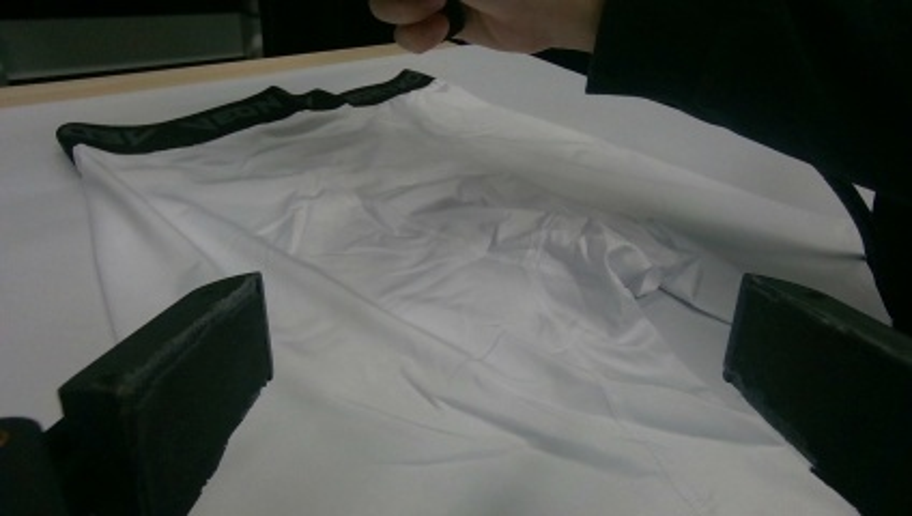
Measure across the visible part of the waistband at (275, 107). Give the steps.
Physical span ≈ 32.0 cm
Edges: (62, 146), (433, 79)
Span in the image = √((433 - 62)² + (146 - 79)²) = 377 px
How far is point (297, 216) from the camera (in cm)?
26.8
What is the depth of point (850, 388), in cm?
6.4
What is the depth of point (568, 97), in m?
0.529
